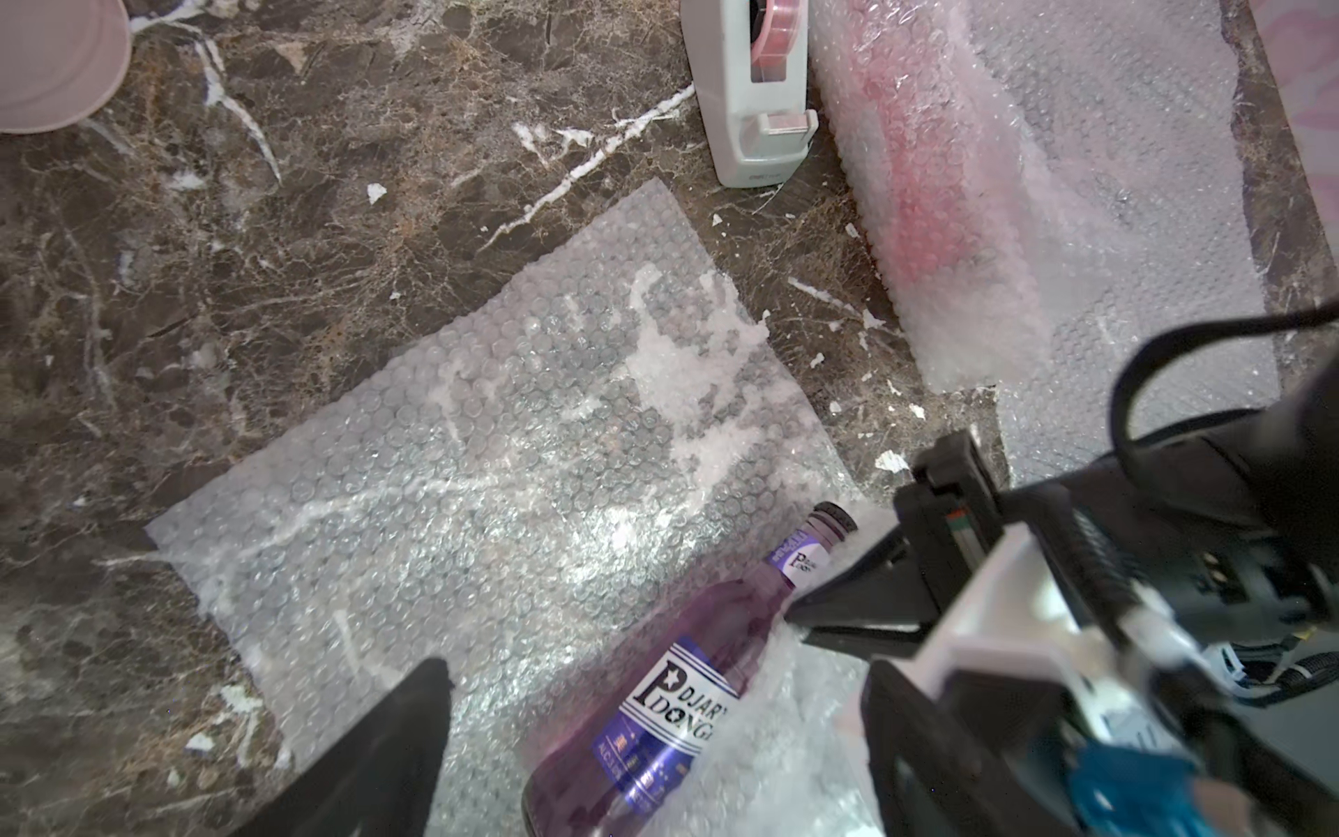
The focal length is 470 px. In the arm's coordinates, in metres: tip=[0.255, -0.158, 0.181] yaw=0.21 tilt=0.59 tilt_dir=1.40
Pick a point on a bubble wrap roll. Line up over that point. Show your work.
Bubble wrap roll: pixel (588, 451)
Spot straight below the gripper: (581, 537)
Gap right in the picture ~ 0.004 m
Gap up in the picture ~ 0.045 m
Picture right, in the arm's axes = (cos(yaw), sin(yaw)) = (cos(0.21), sin(0.21)) = (0.978, 0.208)
Picture up, in the arm's axes = (-sin(yaw), cos(yaw)) = (-0.208, 0.978)
Move = gap right * picture right + gap up * picture up = 0.004 * (0.978, 0.208) + 0.045 * (-0.208, 0.978) = (-0.005, 0.045) m
Goal = tip + move = (0.255, -0.158) + (-0.005, 0.045) = (0.250, -0.113) m
Length of the move = sqrt((-0.005)**2 + 0.045**2) = 0.045 m
Lined up before the move (within 0.02 m)? 0.045 >= 0.02, so no
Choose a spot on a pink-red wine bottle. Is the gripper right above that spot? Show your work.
Pink-red wine bottle: pixel (597, 789)
Spot straight below the gripper: (581, 537)
Gap right in the picture ~ 0.005 m
Gap up in the picture ~ -0.098 m
Picture right, in the arm's axes = (cos(yaw), sin(yaw)) = (cos(0.21), sin(0.21)) = (0.978, 0.208)
Picture up, in the arm's axes = (-sin(yaw), cos(yaw)) = (-0.208, 0.978)
Move = gap right * picture right + gap up * picture up = 0.005 * (0.978, 0.208) + (-0.098) * (-0.208, 0.978) = (0.025, -0.095) m
Goal = tip + move = (0.255, -0.158) + (0.025, -0.095) = (0.280, -0.253) m
Length of the move = sqrt(0.025**2 + (-0.095)**2) = 0.098 m
Lined up (within 0.02 m)? 0.098 >= 0.02, so no
